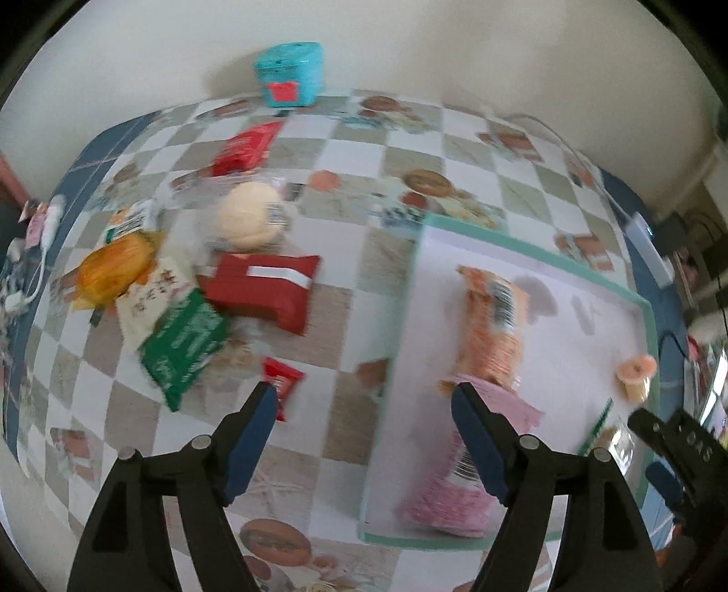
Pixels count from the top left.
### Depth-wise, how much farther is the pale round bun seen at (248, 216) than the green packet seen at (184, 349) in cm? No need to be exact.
3cm

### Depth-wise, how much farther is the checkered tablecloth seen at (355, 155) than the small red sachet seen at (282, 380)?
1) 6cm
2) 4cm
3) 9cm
3)

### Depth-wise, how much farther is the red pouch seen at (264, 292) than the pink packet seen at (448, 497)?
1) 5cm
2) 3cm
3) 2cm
1)

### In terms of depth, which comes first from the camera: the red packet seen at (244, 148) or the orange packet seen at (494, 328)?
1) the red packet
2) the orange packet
2)

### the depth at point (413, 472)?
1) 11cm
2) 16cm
2)

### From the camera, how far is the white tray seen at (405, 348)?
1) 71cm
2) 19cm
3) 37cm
2)

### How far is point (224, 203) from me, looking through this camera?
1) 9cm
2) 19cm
2)

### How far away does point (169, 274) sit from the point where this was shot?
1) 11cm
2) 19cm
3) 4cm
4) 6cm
2)

